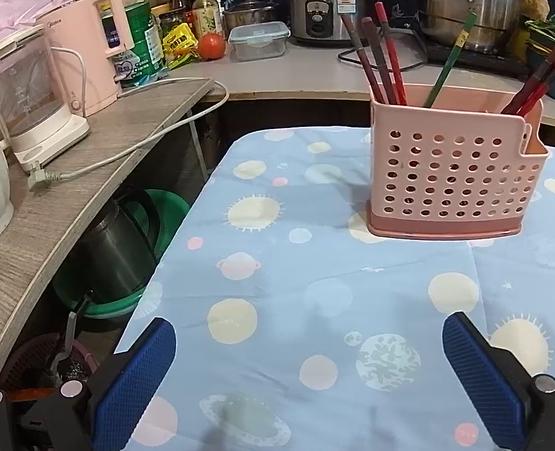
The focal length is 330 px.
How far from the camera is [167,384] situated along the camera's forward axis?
0.244 m

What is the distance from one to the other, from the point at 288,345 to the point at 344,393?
63 millimetres

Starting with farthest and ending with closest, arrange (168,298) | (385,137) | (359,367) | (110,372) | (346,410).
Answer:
(168,298), (385,137), (359,367), (346,410), (110,372)

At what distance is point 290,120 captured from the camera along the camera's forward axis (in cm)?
64.5

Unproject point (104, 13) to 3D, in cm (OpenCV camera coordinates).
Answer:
(-36.0, -42.0, 49.1)

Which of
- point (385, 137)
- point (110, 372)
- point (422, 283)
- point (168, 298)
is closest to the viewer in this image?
point (110, 372)

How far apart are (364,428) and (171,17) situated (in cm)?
103.1

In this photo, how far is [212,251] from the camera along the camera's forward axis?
351 millimetres

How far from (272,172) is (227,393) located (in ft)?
0.970

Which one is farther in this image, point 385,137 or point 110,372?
point 385,137

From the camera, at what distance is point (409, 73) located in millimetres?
594

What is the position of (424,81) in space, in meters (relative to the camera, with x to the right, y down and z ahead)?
(0.290, -0.290, 0.563)

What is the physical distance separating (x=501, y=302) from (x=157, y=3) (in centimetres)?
121.4

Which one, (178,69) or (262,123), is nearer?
(262,123)

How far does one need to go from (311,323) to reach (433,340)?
106 mm

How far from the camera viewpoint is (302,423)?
0.211 meters

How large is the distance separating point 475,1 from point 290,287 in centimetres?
71.3

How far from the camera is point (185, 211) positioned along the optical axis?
669 millimetres

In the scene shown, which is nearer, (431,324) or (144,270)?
(431,324)

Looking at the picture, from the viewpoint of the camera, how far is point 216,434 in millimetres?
210

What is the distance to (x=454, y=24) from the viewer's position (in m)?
0.568

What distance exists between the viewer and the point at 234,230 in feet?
1.213

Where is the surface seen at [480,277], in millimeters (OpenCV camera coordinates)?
(196, 52, 273)
